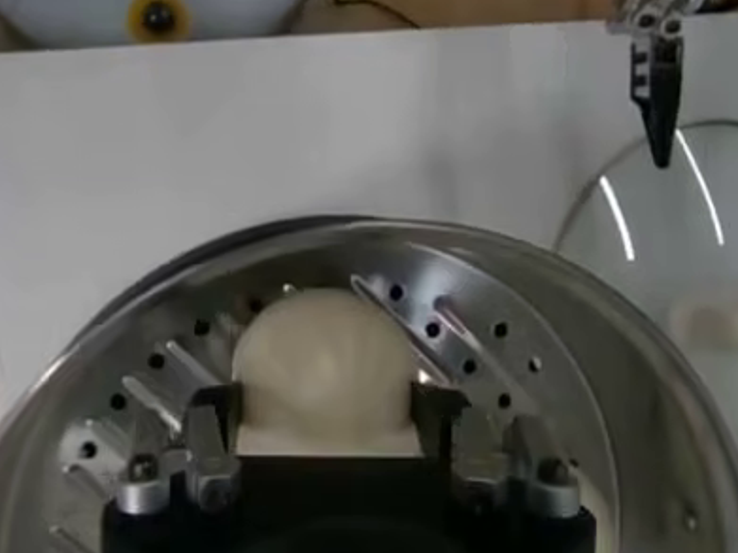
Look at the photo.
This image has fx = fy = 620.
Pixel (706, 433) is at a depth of 24.6 cm.
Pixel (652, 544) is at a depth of 29.1 cm.
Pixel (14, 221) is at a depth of 35.7 cm.
